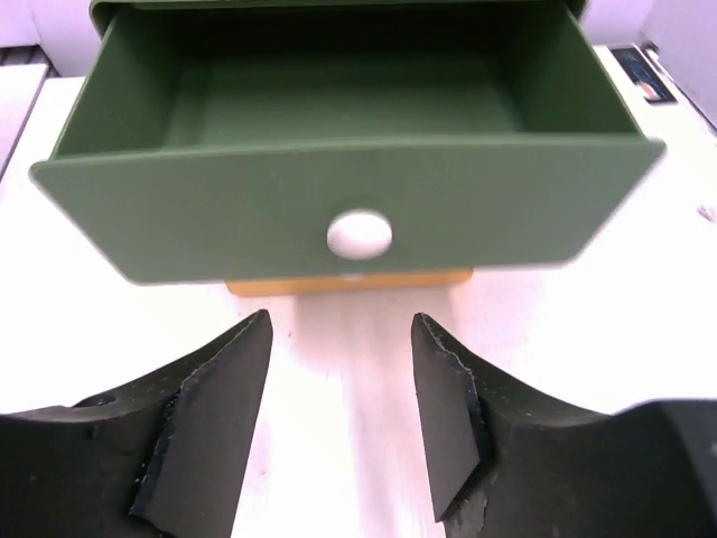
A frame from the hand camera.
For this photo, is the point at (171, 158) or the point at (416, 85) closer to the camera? point at (171, 158)
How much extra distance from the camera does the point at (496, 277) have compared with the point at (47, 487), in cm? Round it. 30
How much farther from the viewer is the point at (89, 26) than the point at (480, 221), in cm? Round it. 34
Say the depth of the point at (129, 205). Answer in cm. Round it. 14
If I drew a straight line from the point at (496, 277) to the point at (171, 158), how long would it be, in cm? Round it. 28
